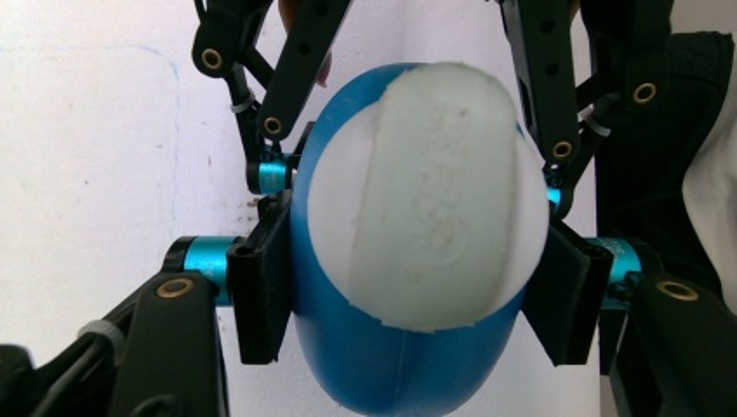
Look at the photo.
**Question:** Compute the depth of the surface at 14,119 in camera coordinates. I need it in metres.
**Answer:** 0.279 metres.

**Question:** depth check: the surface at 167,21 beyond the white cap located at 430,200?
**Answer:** Yes.

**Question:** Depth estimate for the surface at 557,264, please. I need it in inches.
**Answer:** 3.3 inches.

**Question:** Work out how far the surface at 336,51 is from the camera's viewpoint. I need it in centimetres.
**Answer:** 27.4 centimetres.

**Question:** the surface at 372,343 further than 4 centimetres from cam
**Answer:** Yes.

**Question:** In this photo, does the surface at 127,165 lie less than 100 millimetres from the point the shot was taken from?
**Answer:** No.

